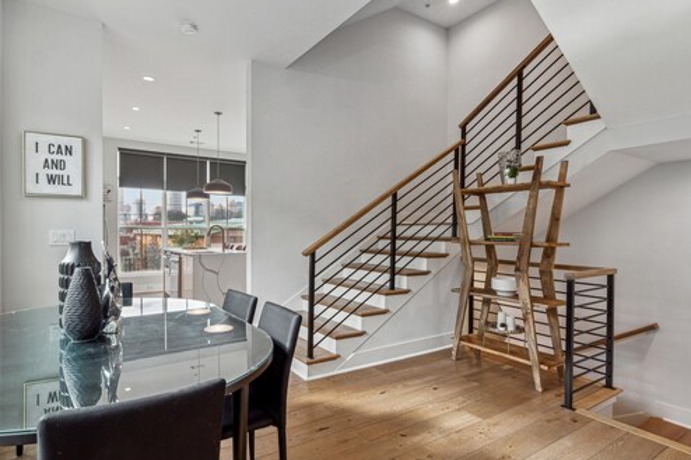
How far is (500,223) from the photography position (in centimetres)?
386

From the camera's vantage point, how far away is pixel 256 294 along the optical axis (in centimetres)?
381

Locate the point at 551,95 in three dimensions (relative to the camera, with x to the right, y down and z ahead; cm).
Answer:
(228, -149, 457)

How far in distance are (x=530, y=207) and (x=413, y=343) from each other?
162 cm

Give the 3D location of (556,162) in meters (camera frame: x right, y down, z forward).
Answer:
(1.80, -0.57, 3.52)

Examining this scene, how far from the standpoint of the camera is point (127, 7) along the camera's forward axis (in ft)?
9.23

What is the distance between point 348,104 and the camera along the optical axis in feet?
14.7

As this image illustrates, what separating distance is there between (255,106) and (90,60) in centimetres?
140

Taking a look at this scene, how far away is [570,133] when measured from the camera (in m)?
3.53

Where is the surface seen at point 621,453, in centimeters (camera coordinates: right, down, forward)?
(149, 122, 219)

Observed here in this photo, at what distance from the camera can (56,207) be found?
2.80 metres

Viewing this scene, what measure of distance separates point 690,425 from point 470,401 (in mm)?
2436

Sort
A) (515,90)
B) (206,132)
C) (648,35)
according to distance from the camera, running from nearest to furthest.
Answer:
(648,35)
(515,90)
(206,132)

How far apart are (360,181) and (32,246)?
315 centimetres

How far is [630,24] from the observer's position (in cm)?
242

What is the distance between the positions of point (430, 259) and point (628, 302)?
207 centimetres

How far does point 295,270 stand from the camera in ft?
13.5

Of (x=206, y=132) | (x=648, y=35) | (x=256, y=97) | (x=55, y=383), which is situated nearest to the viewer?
(x=55, y=383)

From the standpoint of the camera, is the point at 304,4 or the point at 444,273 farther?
the point at 444,273

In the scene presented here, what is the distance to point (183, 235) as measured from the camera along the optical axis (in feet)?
25.9

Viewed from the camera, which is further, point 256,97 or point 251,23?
point 256,97

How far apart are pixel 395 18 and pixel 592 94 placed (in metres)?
2.71
